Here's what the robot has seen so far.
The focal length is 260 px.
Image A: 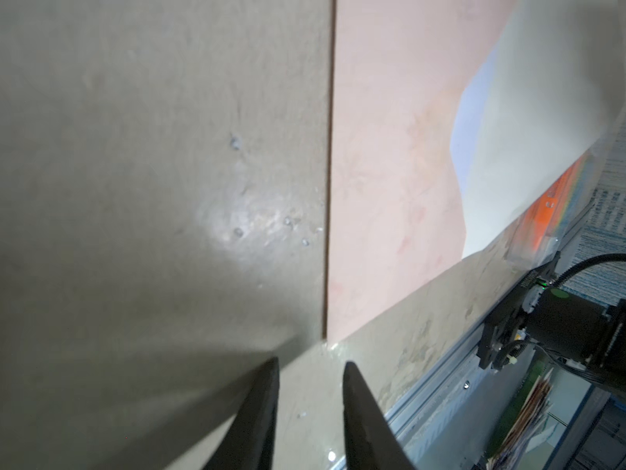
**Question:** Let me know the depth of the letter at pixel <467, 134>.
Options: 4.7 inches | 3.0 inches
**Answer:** 4.7 inches

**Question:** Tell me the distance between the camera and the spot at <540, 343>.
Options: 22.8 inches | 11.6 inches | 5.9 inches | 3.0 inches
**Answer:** 11.6 inches

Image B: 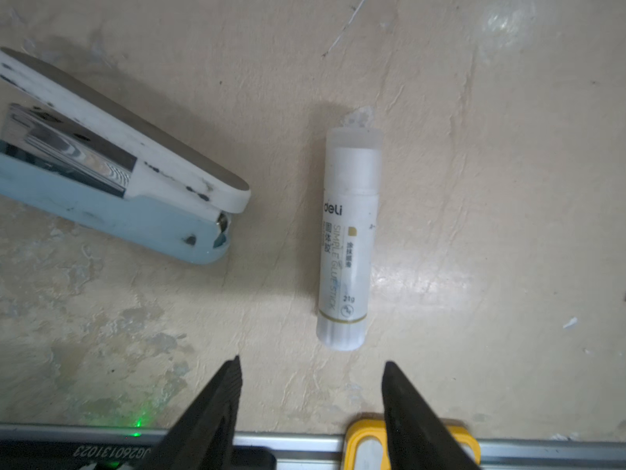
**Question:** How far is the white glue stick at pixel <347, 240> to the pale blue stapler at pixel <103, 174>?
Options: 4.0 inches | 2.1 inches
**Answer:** 4.0 inches

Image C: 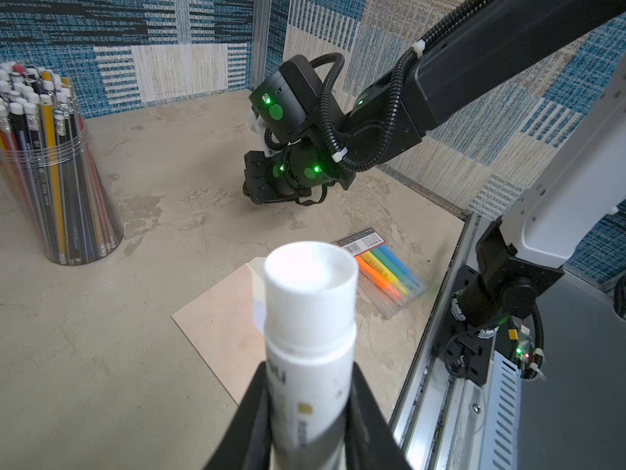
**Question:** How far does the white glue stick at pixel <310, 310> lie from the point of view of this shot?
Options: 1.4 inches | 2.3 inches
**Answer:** 2.3 inches

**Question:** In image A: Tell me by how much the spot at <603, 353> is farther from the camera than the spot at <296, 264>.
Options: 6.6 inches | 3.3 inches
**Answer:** 6.6 inches

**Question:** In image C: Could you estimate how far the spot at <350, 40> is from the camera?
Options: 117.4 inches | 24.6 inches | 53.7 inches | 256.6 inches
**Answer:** 24.6 inches

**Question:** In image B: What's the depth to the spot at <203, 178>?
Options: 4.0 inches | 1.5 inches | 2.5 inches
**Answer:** 4.0 inches

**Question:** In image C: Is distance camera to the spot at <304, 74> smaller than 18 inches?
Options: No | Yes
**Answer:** Yes

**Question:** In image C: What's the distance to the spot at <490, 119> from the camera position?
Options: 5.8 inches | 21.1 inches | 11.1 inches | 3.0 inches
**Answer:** 21.1 inches

